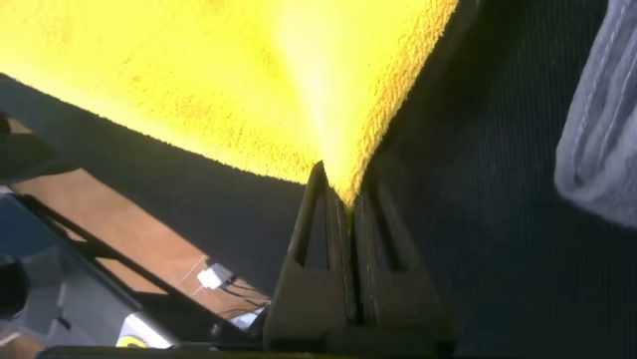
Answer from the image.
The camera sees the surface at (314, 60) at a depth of 12.6 cm.
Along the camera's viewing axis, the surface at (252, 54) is 14.2 cm out.
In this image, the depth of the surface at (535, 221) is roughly 15.0 cm.
